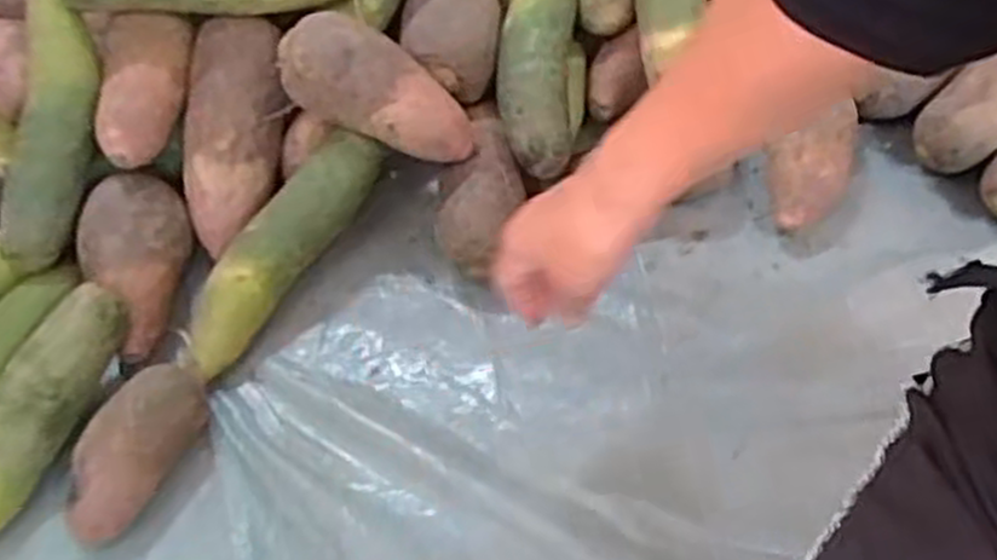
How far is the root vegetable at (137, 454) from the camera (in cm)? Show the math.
Endpoints: (192, 368), (71, 533)
True size ≈ 13.9 cm
Apparent size = √((192 − 71)² + (533 − 368)²) = 205 px
Focal length ≈ 960 px
Distance = focal length × true size ÷ apparent size = 960 × 13.9 ÷ 205 = 65.1 cm
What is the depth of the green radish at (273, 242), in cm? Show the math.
Endpoints: (367, 138), (189, 361)
True size ≈ 21.1 cm
Apparent size = √((367 − 189)² + (361 − 138)²) = 285 px
Distance = focal length × true size ÷ apparent size = 960 × 21.1 ÷ 285 = 71.1 cm
